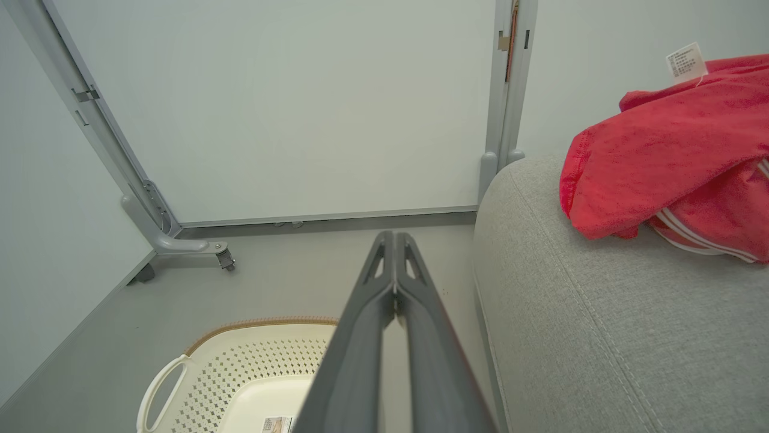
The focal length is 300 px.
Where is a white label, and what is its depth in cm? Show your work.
Pixel: (687, 68)
Endpoints: (680, 49), (691, 79)
Span in the image = √((691 − 680)² + (79 − 49)²) = 32 px
Actual span ≈ 2.8 cm
Distance = focal length × actual span ÷ span in the image = 300 × 2.8 ÷ 32 = 26.2 cm
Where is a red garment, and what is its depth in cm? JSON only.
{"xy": [668, 164], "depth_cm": 22.9}
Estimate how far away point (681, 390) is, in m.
0.183
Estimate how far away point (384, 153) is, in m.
0.765
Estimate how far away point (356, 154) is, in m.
0.771
